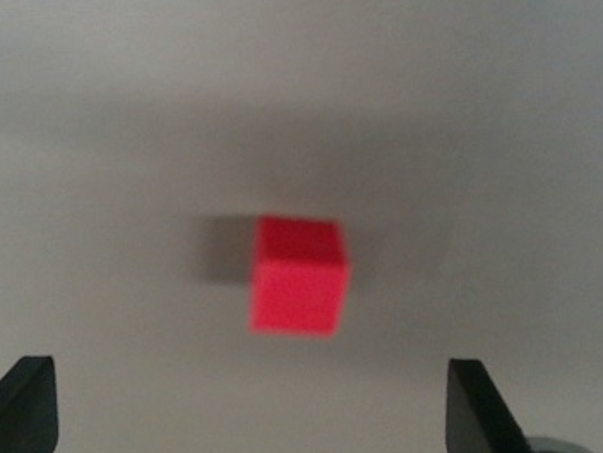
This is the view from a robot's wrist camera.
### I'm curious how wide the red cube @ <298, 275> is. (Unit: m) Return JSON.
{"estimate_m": 0.037}

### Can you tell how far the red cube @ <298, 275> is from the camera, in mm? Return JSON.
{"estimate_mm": 257}

